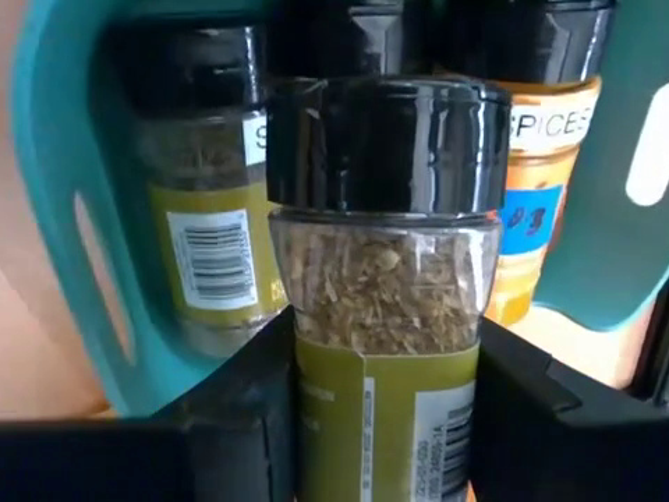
Please report the distance between the lens and the spot at pixel (x=499, y=333). (in cm)
Answer: The depth of the spot at pixel (x=499, y=333) is 8.6 cm.
Give me the range from the camera to the spot at pixel (x=57, y=373). (in cm)
Answer: The depth of the spot at pixel (x=57, y=373) is 18.1 cm.
I'm trying to tell which is farther from the camera, the spot at pixel (x=151, y=128) or the spot at pixel (x=517, y=359).
Answer: Checking the spot at pixel (x=151, y=128) against the spot at pixel (x=517, y=359), the farther from the camera turns out to be the spot at pixel (x=151, y=128).
What's the camera's distance to the spot at pixel (x=654, y=200) in cm?
Answer: The z-distance from the camera to the spot at pixel (x=654, y=200) is 17.9 cm.
